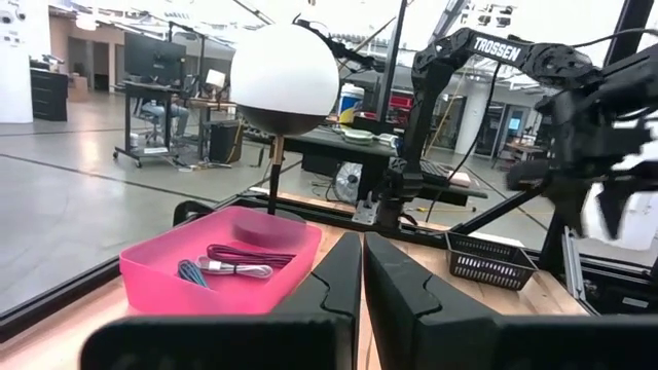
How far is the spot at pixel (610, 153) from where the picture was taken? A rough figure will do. 39 cm
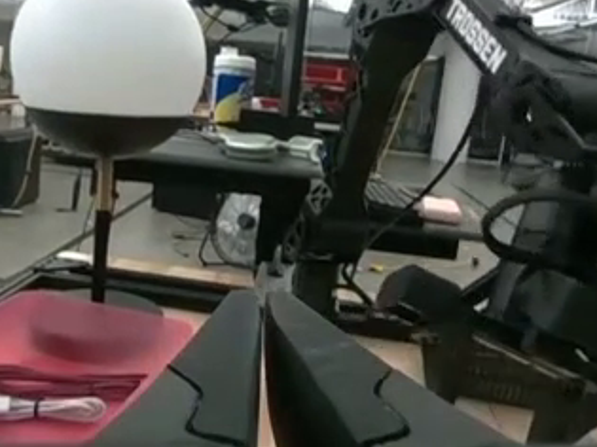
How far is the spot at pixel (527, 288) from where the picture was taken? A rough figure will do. 41 cm
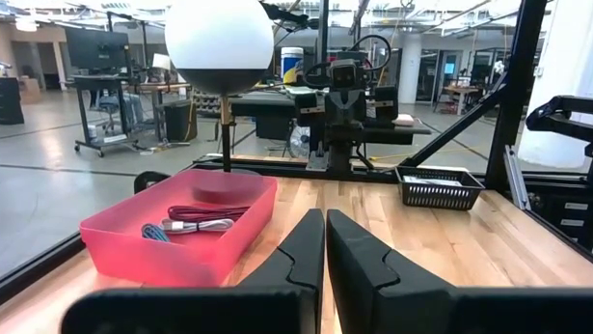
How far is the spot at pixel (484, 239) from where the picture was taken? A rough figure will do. 54 cm
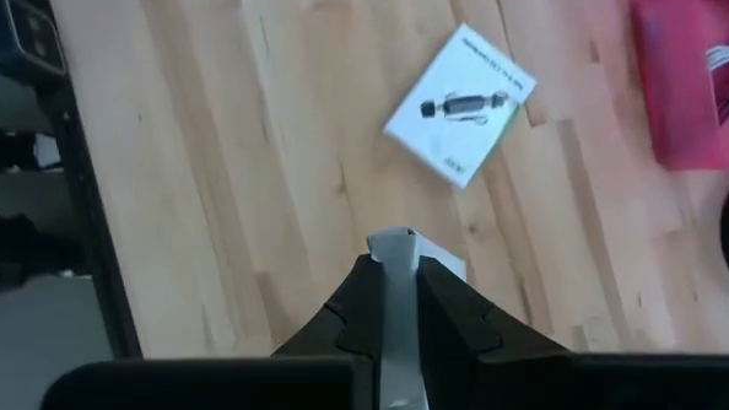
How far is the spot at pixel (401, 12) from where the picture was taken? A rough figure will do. 34 cm
